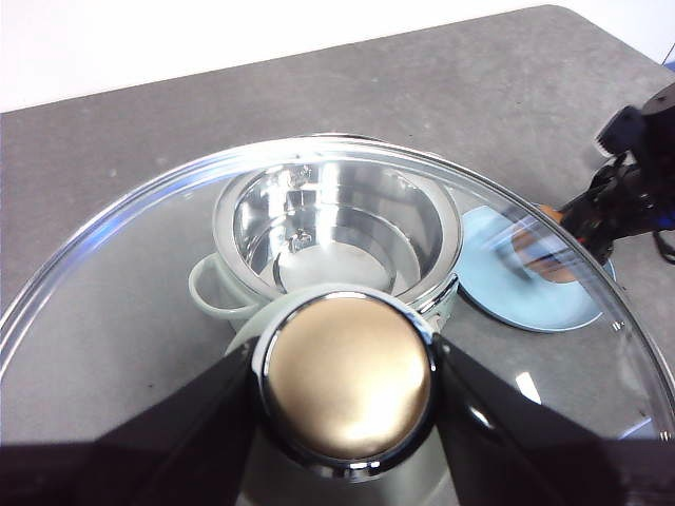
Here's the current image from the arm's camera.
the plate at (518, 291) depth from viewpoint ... 57 centimeters
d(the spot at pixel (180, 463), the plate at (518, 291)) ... 54 centimeters
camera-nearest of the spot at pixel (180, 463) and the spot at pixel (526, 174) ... the spot at pixel (180, 463)
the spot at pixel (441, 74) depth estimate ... 88 centimeters
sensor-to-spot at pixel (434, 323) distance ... 43 centimeters
